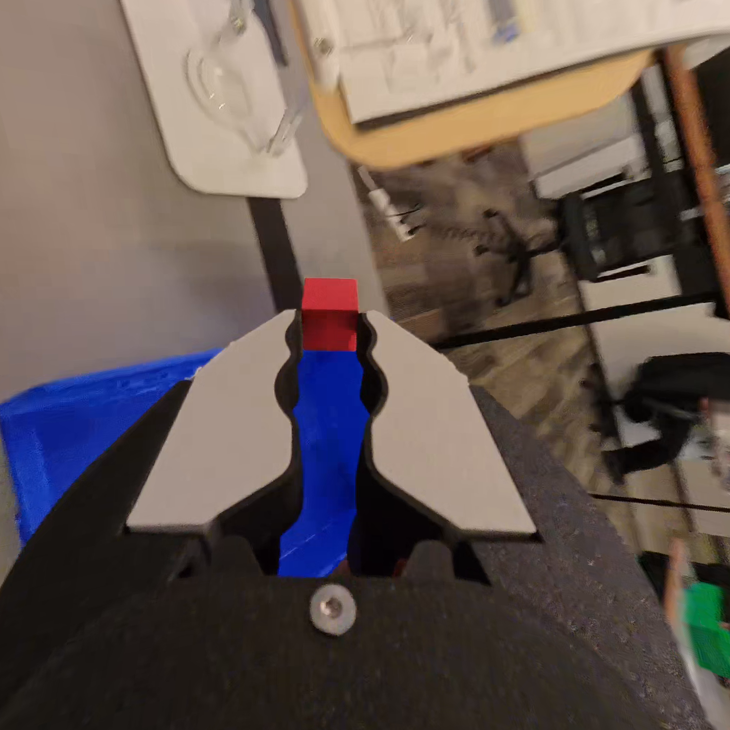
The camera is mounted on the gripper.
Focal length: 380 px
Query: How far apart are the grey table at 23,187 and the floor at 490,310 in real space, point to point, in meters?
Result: Around 2.524 meters.
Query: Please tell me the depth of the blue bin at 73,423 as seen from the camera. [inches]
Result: About 9.9 inches.
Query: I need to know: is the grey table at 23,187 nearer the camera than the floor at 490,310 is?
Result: Yes.
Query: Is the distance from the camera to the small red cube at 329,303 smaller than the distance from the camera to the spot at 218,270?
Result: Yes.
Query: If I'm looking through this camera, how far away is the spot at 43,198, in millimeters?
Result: Approximately 250 millimeters.
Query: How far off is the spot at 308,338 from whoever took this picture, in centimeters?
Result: It's about 13.9 centimeters away.
